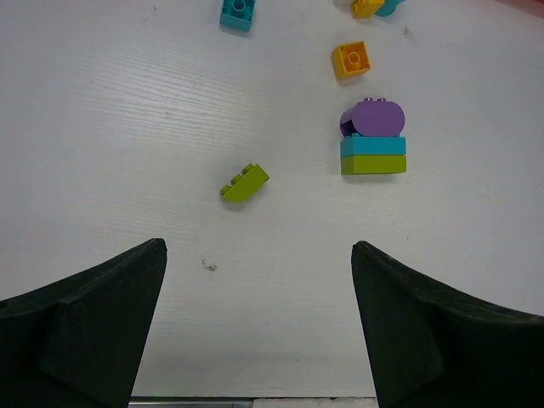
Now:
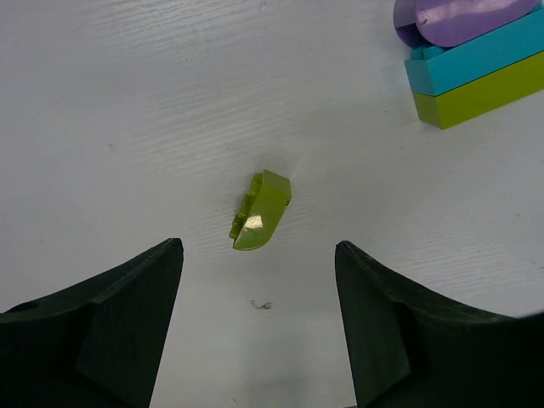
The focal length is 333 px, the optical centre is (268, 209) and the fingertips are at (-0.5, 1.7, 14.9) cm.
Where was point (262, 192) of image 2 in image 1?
[253, 169]
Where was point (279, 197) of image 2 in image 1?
[263, 175]
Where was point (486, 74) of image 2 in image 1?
[379, 154]
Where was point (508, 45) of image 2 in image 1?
[389, 145]
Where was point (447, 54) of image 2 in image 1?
[362, 138]
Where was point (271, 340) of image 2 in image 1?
[203, 302]
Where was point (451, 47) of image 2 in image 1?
[365, 135]
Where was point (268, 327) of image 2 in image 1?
[206, 288]
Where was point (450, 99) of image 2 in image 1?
[360, 159]
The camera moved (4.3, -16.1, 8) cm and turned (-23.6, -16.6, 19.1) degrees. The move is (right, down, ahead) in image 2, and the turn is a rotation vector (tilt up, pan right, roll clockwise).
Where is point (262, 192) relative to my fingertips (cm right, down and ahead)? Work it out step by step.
Match in image 1: (253, 169)
Lens distortion: small
With the camera's turn undone = (253, 169) rotated by (23.6, 16.6, -19.1) degrees = (315, 3)
Disparity in y = 3 − 192 = -189 px
Pixels from centre = 3 − 209 = -206 px
Depth = (focal length × move down − pixels from centre × move ahead) / disparity = (333 × (-16.1) − (-206) × 8) / (-189) = (-5361.3 − (-1648)) / (-189) = -3713.3 / (-189) = 19.6 cm
Right of the camera = (x − centre x) × depth / focal length = (262 − 268) × 19.6 / 333 = -0.4 cm
Down from the camera = (y − centre y) × depth / focal length = (192 − 209) × 19.6 / 333 = -1.0 cm
Offset = (right, down, depth) − fingertips = (-0.4, -1.0, 19.6) − (-0.5, 1.7, 14.9) = (0.1, -2.7, 4.7) cm
If I closed now, would that point be between the fingertips? no
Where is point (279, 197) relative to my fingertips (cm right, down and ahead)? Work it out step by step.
Match in image 1: (263, 175)
Lens distortion: small
With the camera's turn undone = (263, 175) rotated by (23.6, 16.6, -19.1) degrees = (329, 5)
Disparity in y = 5 − 197 = -192 px
Pixels from centre = 5 − 209 = -204 px
Depth = (focal length × move down − pixels from centre × move ahead) / disparity = (333 × (-16.1) − (-204) × 8) / (-192) = (-5361.3 − (-1632)) / (-192) = -3729.3 / (-192) = 19.4 cm
Right of the camera = (x − centre x) × depth / focal length = (279 − 268) × 19.4 / 333 = 0.6 cm
Down from the camera = (y − centre y) × depth / focal length = (197 − 209) × 19.4 / 333 = -0.7 cm
Offset = (right, down, depth) − fingertips = (0.6, -0.7, 19.4) − (-0.5, 1.7, 14.9) = (1.1, -2.4, 4.5) cm
If I closed now, would that point be between the fingertips? no
